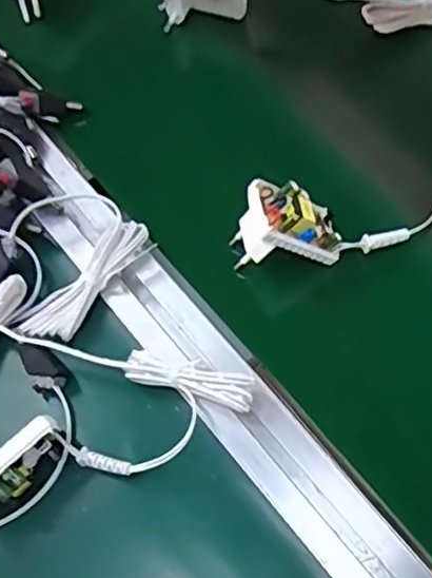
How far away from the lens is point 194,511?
320 mm

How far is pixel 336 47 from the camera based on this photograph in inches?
20.47

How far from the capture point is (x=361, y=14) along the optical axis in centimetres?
49.4

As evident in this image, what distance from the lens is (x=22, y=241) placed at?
0.417 metres

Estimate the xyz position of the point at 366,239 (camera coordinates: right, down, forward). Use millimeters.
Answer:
(91, -27, 392)

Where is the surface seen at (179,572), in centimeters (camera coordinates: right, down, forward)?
(-2.0, 14.5, 31.3)

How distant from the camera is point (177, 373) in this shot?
34.5 centimetres

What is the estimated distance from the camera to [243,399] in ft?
1.081

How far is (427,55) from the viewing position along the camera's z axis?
1.678 ft

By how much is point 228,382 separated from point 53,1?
1.183 feet

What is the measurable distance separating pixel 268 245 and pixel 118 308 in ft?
0.328

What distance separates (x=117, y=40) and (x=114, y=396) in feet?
1.039

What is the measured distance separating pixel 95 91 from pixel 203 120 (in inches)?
3.47

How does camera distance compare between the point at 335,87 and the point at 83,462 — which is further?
the point at 335,87

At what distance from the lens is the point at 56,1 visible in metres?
0.556

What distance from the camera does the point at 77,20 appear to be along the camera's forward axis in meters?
0.562

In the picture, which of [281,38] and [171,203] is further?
[171,203]

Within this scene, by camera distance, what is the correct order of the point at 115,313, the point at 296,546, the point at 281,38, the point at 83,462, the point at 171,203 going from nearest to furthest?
the point at 296,546 → the point at 83,462 → the point at 115,313 → the point at 281,38 → the point at 171,203

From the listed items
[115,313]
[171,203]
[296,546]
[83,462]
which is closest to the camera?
[296,546]

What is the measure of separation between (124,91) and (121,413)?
30.8cm

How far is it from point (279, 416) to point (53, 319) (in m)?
0.143

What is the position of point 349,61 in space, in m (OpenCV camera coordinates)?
(0.104, -0.167, 0.523)

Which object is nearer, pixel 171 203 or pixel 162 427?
pixel 162 427
